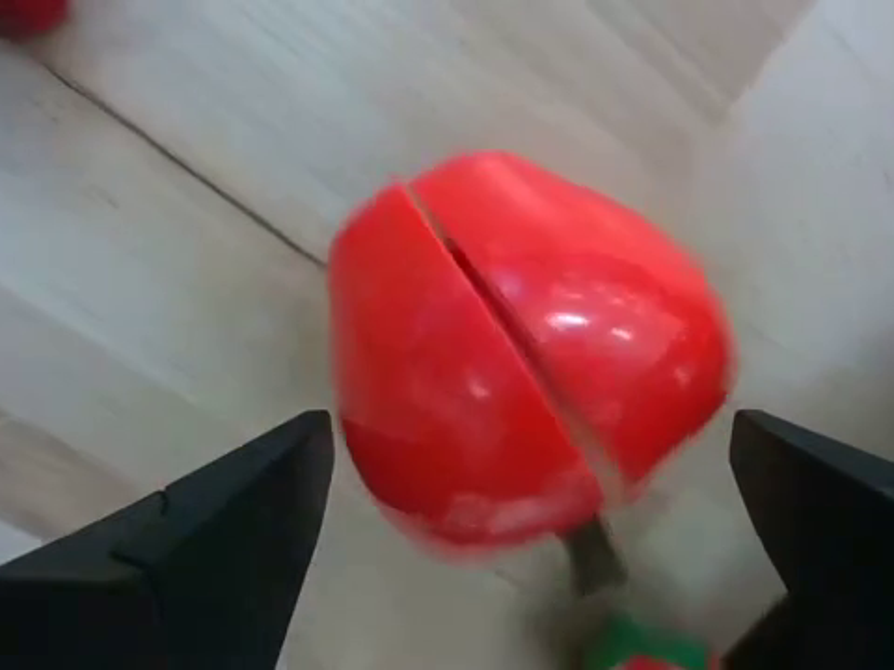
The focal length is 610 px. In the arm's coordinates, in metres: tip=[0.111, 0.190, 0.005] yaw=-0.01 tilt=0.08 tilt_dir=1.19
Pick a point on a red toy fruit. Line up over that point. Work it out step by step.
Red toy fruit: at (522, 352)
Where the gripper would land: (552, 436)
Error right in the image ≈ -0.007 m
Error up in the image ≈ 0.026 m
Image right, in the arm's axes = (cos(yaw), sin(yaw)) = (cos(-0.01), sin(-0.01)) = (1.000, -0.010)
Image up, in the arm's axes = (-sin(yaw), cos(yaw)) = (0.010, 1.000)
Move = error right * image right + error up * image up = -0.007 * (1.000, -0.010) + 0.026 * (0.010, 1.000) = (-0.007, 0.026) m
New position = tip + move = (0.111, 0.190) + (-0.007, 0.026) = (0.104, 0.216) m
Distance to move = sqrt((-0.007)^2 + 0.026^2) = 0.027 m
Lined up already (within 0.02 m)? 0.027 >= 0.02, so no
